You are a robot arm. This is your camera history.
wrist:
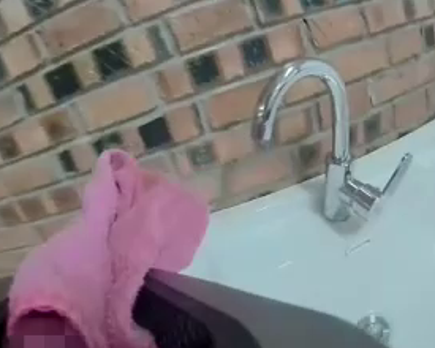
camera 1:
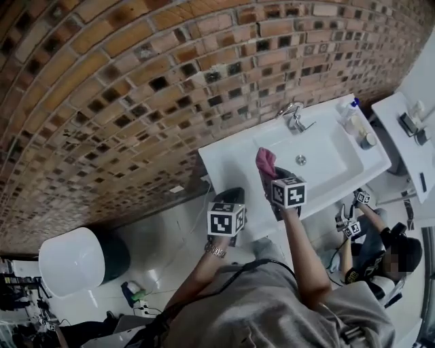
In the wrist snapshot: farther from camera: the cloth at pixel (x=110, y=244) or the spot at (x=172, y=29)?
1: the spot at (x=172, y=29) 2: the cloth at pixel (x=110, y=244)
1: the spot at (x=172, y=29)
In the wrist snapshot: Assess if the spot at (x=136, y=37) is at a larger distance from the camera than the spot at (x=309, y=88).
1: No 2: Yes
1: No
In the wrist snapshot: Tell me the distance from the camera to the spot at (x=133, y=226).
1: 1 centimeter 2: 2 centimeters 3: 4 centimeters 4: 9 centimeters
4: 9 centimeters
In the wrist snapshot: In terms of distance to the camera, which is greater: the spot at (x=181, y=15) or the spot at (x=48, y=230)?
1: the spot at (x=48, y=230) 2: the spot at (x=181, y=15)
1: the spot at (x=48, y=230)
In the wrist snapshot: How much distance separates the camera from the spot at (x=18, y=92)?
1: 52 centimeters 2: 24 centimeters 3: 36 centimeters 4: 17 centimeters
2: 24 centimeters
